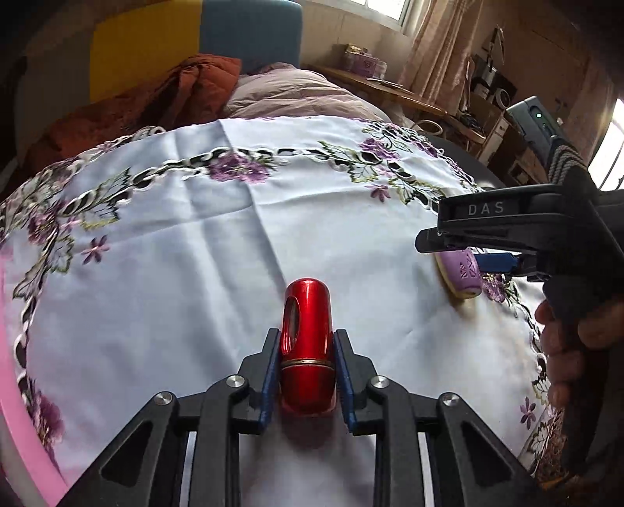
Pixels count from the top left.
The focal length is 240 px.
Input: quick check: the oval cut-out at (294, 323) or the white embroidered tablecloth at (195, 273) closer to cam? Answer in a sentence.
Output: Of the oval cut-out at (294, 323) and the white embroidered tablecloth at (195, 273), the lower depth value goes to the oval cut-out.
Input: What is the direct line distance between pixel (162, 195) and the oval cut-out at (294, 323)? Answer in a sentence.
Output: Between pixel (162, 195) and the oval cut-out at (294, 323), the distance is 16.1 cm.
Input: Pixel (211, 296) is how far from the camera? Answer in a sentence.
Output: In this image, the depth of pixel (211, 296) is roughly 13.2 cm.
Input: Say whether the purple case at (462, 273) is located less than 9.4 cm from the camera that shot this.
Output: No.
